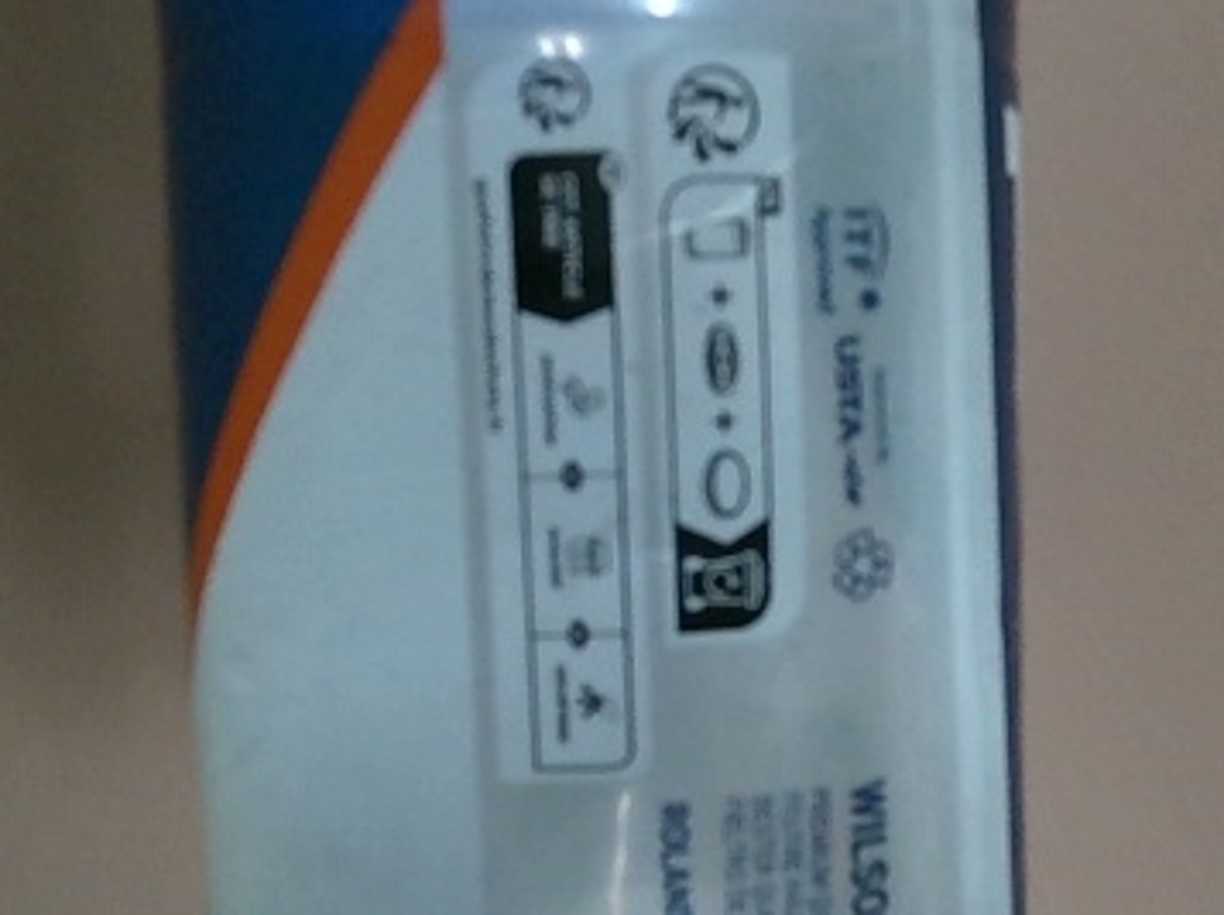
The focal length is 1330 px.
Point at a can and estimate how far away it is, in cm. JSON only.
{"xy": [594, 32], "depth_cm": 8.5}
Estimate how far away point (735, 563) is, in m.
0.088
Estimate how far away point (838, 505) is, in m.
0.091
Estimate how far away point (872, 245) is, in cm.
9.2
